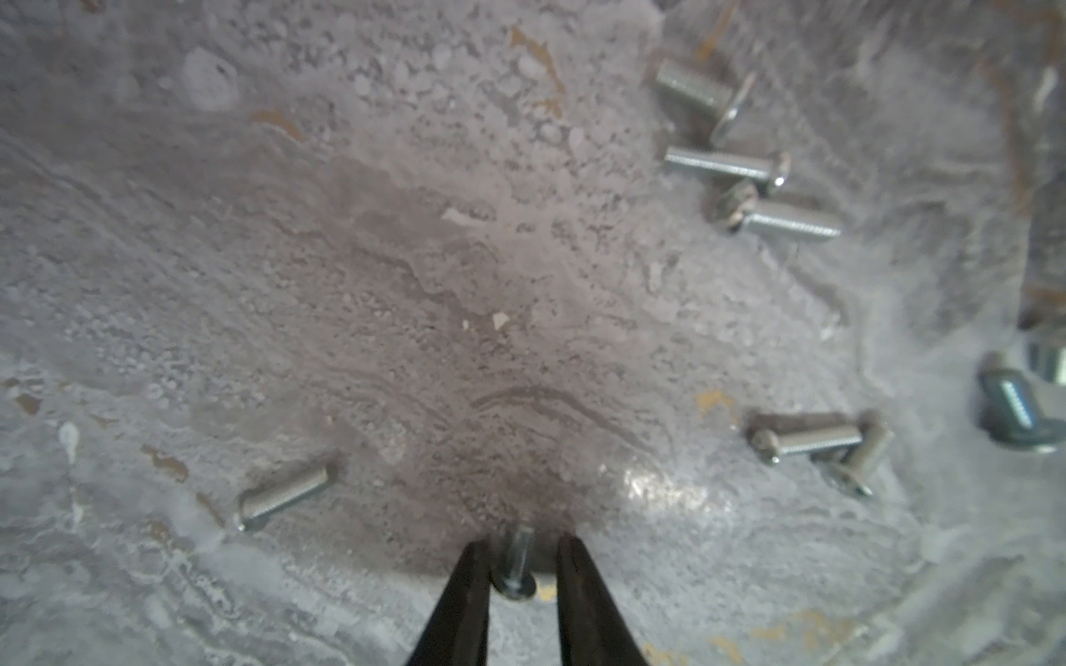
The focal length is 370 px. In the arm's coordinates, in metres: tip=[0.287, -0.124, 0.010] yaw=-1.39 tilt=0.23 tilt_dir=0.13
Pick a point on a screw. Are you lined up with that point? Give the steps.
Screw: pixel (772, 445)
Going straight down, the gripper lands at: (523, 552)
Error right in the picture ≈ 0.054 m
Error up in the picture ≈ 0.031 m
Picture right, in the arm's axes = (cos(yaw), sin(yaw)) = (cos(-1.39), sin(-1.39)) = (0.180, -0.984)
Picture up, in the arm's axes = (-sin(yaw), cos(yaw)) = (0.984, 0.180)
Move = error right × picture right + error up × picture up = 0.054 × (0.180, -0.984) + 0.031 × (0.984, 0.180) = (0.040, -0.048) m
Target = tip + move = (0.287, -0.124) + (0.040, -0.048) = (0.327, -0.172) m
Distance to move = √(0.040² + (-0.048)²) = 0.062 m
Lined up (within 0.02 m)? 0.062 ≥ 0.02, so no
